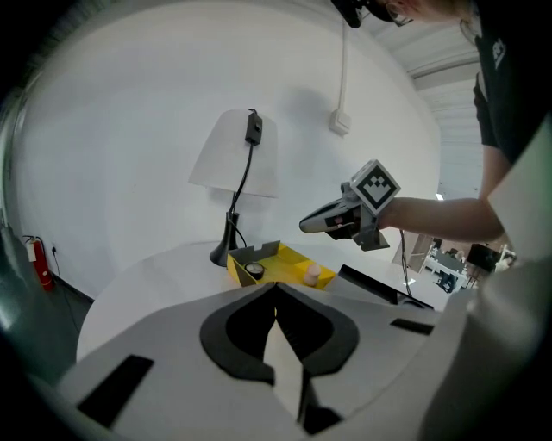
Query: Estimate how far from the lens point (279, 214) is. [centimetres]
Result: I'd estimate 52.9 cm.
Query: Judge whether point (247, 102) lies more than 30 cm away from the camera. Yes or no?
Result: Yes.
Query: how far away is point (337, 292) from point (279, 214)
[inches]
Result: approx 14.5 in
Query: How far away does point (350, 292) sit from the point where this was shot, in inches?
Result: Close to 8.7 in.
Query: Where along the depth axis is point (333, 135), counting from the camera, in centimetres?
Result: About 49.4 cm.
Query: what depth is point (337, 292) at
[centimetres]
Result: I'd say 21.4 cm.
